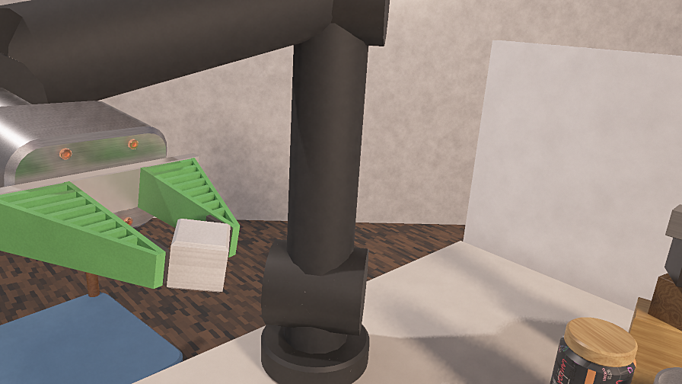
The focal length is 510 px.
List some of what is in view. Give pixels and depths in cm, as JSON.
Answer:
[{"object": "block", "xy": [199, 255], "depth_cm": 20.3}, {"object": "jar", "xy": [594, 353], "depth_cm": 46.6}]

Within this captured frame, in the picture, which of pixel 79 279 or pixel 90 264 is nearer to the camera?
pixel 90 264

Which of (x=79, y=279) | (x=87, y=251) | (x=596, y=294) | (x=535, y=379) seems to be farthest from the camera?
(x=79, y=279)

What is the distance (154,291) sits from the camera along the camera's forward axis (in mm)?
2262

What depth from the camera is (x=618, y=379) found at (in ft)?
1.53

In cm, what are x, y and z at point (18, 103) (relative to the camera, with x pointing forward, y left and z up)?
(27.6, 17.4, 4.8)

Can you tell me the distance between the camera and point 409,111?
2.93 meters

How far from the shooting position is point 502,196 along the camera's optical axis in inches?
37.00

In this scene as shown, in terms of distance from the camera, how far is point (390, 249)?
110.22 inches

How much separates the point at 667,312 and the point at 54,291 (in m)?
2.32

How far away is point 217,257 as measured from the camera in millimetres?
205

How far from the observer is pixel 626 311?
778 millimetres

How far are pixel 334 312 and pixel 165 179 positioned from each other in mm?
336

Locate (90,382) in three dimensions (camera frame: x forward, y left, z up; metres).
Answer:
(1.056, 0.517, -0.393)

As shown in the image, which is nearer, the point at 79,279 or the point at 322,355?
the point at 322,355

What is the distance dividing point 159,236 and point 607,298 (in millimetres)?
2427

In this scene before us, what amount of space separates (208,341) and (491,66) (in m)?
1.52

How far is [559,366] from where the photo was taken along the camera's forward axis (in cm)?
49.9
